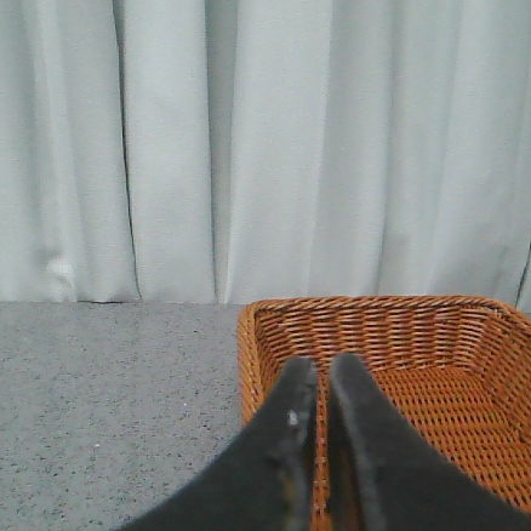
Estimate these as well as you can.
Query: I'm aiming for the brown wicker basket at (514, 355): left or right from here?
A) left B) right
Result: B)
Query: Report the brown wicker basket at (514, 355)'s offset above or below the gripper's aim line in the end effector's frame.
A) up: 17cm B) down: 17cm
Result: B)
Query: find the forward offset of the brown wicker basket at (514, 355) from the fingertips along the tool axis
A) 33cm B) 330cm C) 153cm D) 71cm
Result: A)
